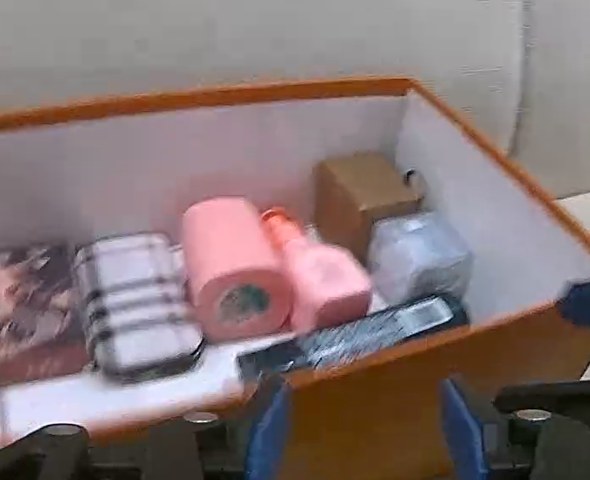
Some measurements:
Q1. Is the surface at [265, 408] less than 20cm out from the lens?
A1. Yep

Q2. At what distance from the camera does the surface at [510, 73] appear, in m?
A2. Around 0.46m

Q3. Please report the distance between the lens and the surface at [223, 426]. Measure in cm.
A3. Around 10cm

